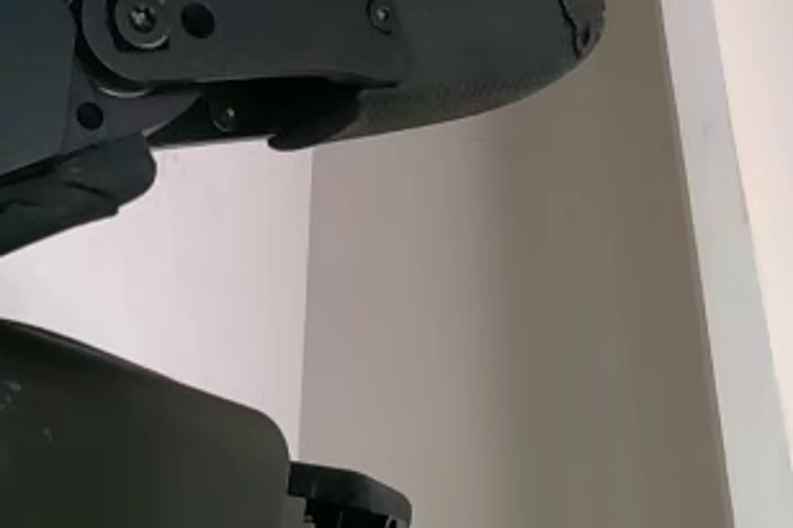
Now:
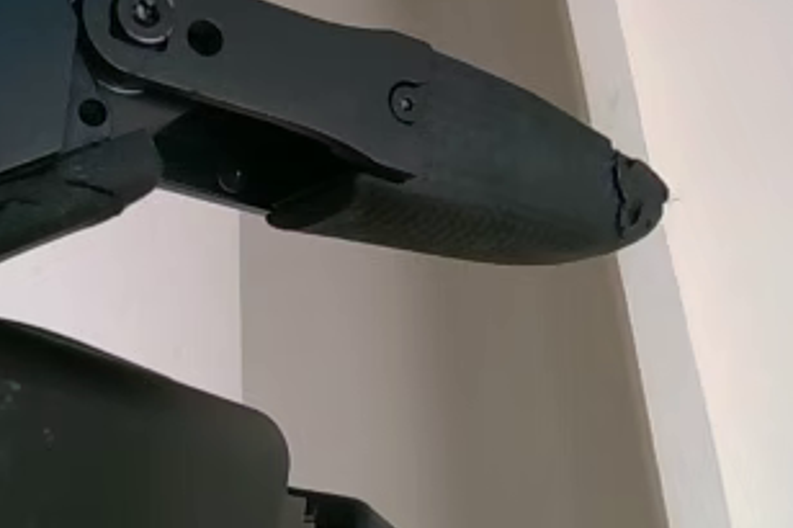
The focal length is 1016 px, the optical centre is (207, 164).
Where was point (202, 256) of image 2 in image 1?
[269, 255]
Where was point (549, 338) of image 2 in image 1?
[621, 363]
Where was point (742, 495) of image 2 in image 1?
out of view
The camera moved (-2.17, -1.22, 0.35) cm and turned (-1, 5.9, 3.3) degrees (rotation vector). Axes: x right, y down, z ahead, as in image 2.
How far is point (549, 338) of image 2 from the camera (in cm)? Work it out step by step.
In image 1: (621, 363)
Lens distortion: small
Corrected for the turn = (621, 363) rotated by (1, -5.9, -3.3) degrees = (512, 318)
Parallax in x = 512 − 549 = -37 px
Pixels from centre = 512 − 207 = 305 px
Depth = (focal length × move right − pixels from centre × move ahead) ÷ parallax = (1016 × (-2.17) − 305 × 0.35) ÷ (-37) = (-2204.72 − 106.75) ÷ (-37) = -2311.47 ÷ (-37) = 62.5 cm
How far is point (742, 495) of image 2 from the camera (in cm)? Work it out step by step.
In image 1: out of view, so can't triangulate
Depth by eye ≈ 63.0 cm
